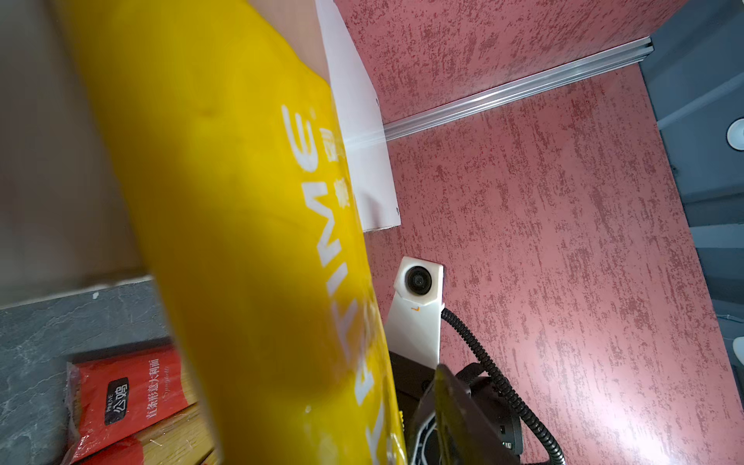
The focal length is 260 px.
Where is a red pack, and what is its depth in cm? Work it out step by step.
Location: (128, 391)
Endpoints: (97, 360), (132, 433)
Apparent span = sqrt((132 - 97)**2 + (433 - 360)**2) = 81 px
Actual span ~ 9.0 cm
Distance = focal length * actual span / apparent span = 260 * 9.0 / 81 = 28.9 cm
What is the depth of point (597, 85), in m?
0.63
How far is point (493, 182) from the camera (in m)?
0.68
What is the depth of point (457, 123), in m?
0.71
